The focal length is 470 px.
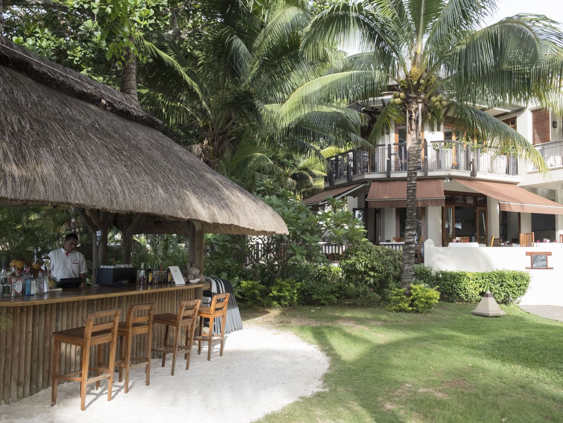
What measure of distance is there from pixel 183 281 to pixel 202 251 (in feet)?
3.86

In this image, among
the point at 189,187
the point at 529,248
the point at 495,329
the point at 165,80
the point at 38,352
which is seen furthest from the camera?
the point at 529,248

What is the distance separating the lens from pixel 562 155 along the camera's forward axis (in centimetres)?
1792

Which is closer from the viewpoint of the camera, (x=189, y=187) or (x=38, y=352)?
(x=38, y=352)

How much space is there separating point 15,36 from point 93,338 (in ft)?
25.1

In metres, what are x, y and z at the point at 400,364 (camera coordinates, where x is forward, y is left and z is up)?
(6.63, -1.69, -2.18)

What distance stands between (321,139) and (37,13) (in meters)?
8.23

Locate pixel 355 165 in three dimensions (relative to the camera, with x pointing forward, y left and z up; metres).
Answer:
(19.70, -3.12, 1.95)

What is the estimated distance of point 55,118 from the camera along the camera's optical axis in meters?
5.52

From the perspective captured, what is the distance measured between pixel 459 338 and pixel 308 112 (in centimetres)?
707

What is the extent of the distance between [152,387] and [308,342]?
3313 millimetres

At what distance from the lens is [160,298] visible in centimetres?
727

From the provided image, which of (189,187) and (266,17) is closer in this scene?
(189,187)

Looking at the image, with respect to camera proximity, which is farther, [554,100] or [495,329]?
[554,100]

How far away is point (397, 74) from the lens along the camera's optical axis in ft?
38.1

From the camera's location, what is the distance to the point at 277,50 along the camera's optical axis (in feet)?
37.7

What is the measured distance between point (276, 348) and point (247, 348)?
1.59 feet

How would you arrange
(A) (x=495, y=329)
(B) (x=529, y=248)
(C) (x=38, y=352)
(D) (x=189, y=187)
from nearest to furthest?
(C) (x=38, y=352), (D) (x=189, y=187), (A) (x=495, y=329), (B) (x=529, y=248)

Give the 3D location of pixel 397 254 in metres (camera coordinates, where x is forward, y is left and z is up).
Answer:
(12.86, -3.19, -1.19)

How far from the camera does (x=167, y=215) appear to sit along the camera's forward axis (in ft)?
18.8

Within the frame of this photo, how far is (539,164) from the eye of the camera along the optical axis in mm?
13200

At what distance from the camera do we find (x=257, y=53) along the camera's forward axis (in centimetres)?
1153

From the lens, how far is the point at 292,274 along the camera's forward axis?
1280 cm
